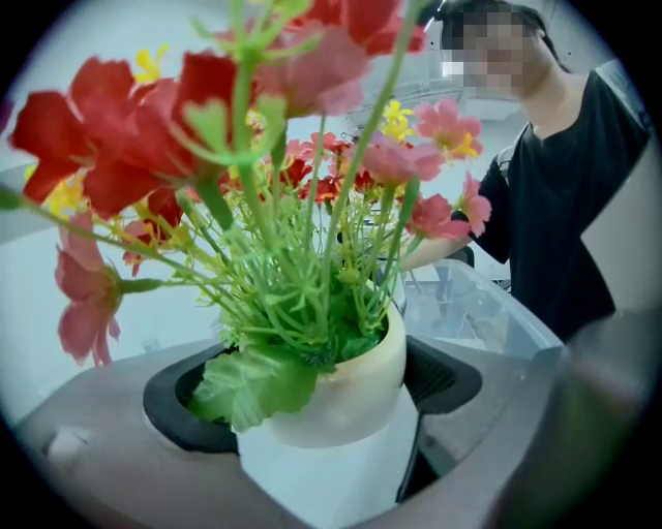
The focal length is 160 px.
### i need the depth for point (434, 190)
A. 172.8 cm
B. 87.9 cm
A.

